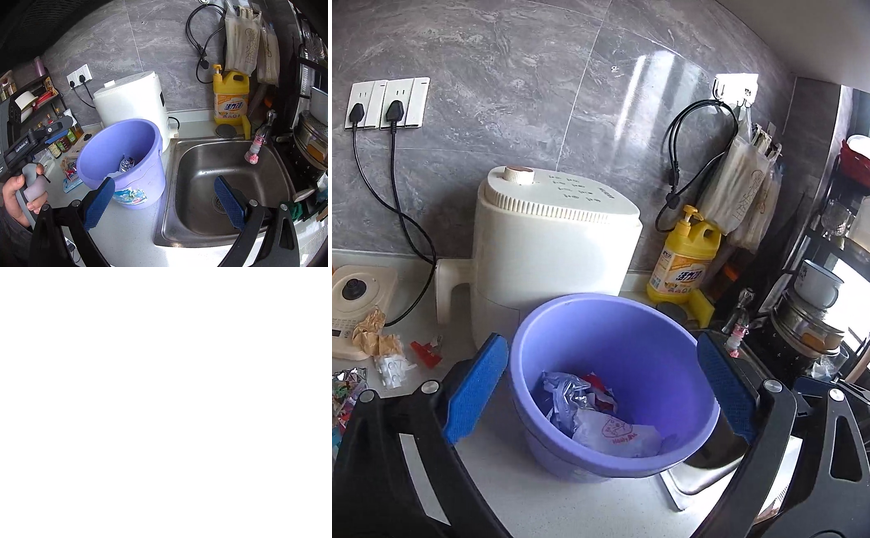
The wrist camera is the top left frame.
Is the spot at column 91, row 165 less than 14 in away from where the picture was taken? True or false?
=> True
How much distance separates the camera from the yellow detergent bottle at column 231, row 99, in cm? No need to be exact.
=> The yellow detergent bottle at column 231, row 99 sits about 39 cm away.
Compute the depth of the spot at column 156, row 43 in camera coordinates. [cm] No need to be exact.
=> Estimated at 37 cm.
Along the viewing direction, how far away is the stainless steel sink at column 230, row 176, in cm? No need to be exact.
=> Looks like 45 cm.
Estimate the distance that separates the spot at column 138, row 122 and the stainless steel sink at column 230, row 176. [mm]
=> Roughly 410 mm.
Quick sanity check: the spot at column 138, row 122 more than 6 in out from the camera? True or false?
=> True
